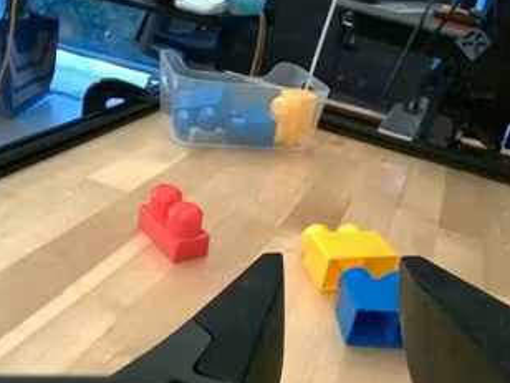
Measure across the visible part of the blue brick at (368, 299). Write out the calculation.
Actual size ≈ 5.1 cm
Endpoints: (368, 272), (368, 345)
Size in the image = 345 − 272 = 73 px
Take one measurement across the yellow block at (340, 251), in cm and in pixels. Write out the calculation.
Actual size ≈ 6.7 cm
Endpoints: (303, 264), (382, 239)
Size in the image = √((382 − 303)² + (264 − 239)²) = 83 px
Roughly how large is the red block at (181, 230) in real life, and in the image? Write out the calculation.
Actual size ≈ 6.6 cm
Endpoints: (149, 198), (205, 254)
Size in the image = √((205 − 149)² + (254 − 198)²) = 79 px
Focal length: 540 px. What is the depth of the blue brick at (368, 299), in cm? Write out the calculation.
Depth = focal length × actual size / size in the image = 540 × 5.1 / 73 = 37.7 cm
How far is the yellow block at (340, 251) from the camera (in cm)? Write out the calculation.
Depth = focal length × actual size / size in the image = 540 × 6.7 / 83 = 43.6 cm
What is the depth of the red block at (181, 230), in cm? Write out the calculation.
Depth = focal length × actual size / size in the image = 540 × 6.6 / 79 = 45.1 cm
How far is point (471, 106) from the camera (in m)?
0.741
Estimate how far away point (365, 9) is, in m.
1.123
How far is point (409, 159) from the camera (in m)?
0.734
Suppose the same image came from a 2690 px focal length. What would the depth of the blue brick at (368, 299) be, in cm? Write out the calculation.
Depth = focal length × actual size / size in the image = 2690 × 5.1 / 73 = 187.9 cm
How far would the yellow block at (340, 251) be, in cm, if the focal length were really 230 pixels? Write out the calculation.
Depth = focal length × actual size / size in the image = 230 × 6.7 / 83 = 18.6 cm
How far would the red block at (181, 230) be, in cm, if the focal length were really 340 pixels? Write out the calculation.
Depth = focal length × actual size / size in the image = 340 × 6.6 / 79 = 28.4 cm
